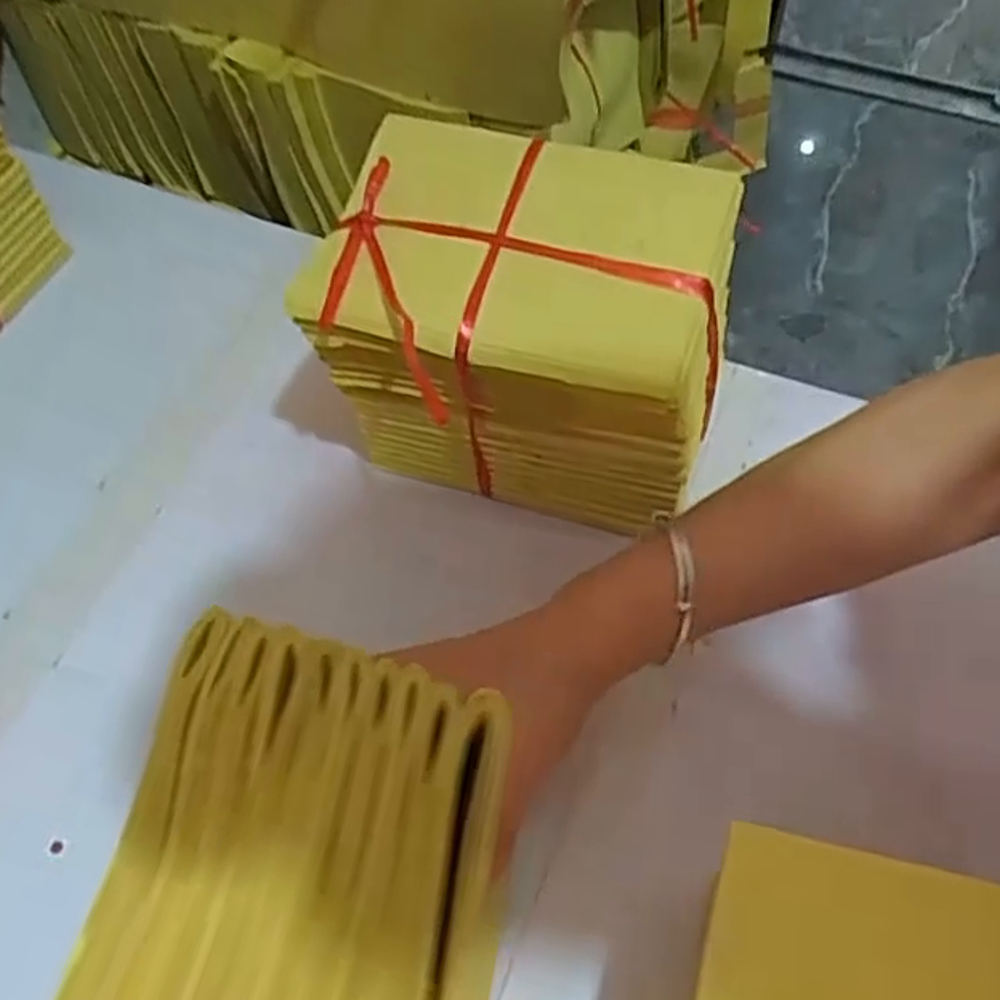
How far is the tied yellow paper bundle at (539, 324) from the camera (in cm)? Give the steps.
Opposite edges: (287, 290), (720, 376)
True span ≈ 20.8 cm
Span in pixels = √((720 − 287)² + (376 − 290)²) = 441 px
Focal length ≈ 910 px
Depth = focal length × true span ÷ span in pixels = 910 × 20.8 ÷ 441 = 42.9 cm
